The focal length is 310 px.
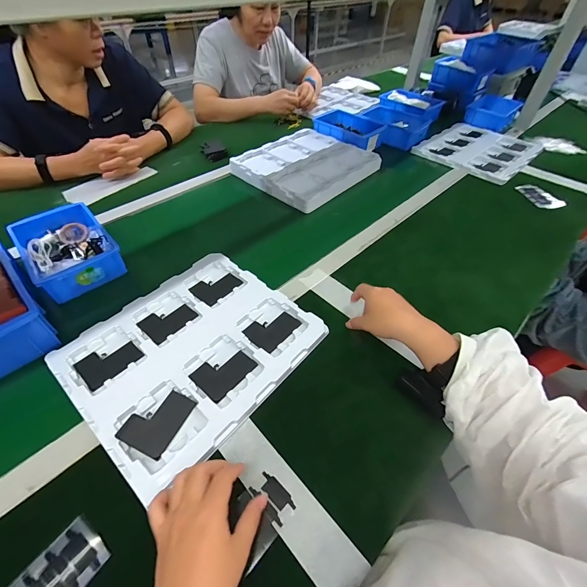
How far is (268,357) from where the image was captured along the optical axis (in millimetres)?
453

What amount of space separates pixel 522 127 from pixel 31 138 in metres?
1.46

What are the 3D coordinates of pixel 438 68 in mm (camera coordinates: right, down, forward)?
(545, -846, 1163)

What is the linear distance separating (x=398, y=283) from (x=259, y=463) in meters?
0.39

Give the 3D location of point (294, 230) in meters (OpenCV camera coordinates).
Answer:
(0.001, -0.153, 0.747)

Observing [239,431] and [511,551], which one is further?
[239,431]

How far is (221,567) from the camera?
0.26 meters

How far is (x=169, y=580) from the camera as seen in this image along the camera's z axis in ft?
0.82

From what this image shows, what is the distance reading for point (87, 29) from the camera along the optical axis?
2.377ft

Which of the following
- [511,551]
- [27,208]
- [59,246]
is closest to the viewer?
[511,551]

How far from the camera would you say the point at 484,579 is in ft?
0.71

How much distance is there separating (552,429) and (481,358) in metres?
0.09

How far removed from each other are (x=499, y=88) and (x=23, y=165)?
1604 mm

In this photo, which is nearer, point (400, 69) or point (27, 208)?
point (27, 208)

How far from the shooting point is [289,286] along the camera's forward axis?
1.837 feet

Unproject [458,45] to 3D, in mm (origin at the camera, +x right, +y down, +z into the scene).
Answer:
(904, -1364, 1697)

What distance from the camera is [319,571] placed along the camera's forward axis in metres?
0.31

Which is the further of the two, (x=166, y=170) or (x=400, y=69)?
(x=400, y=69)

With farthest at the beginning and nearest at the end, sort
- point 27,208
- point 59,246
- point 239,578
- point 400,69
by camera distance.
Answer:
point 400,69, point 27,208, point 59,246, point 239,578

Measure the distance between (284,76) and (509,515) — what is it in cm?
147.3

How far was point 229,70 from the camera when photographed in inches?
43.62

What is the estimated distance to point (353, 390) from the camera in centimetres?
42.7

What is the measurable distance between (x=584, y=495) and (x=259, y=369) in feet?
1.13
